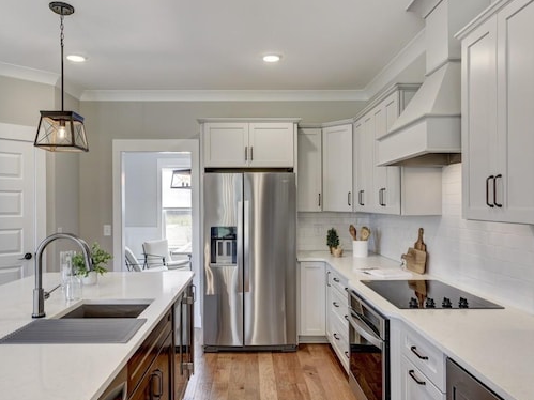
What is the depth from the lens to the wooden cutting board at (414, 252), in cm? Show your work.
Edges: (420, 227), (415, 272)
Real span parallel to the image plane ≈ 34.8 cm
Span in the image = sqrt((420 - 415)^2 + (272 - 227)^2) = 45 px
Focal length ≈ 400 px
Distance from the camera = focal length * real span / span in the image = 400 * 34.8 / 45 = 309.3 cm
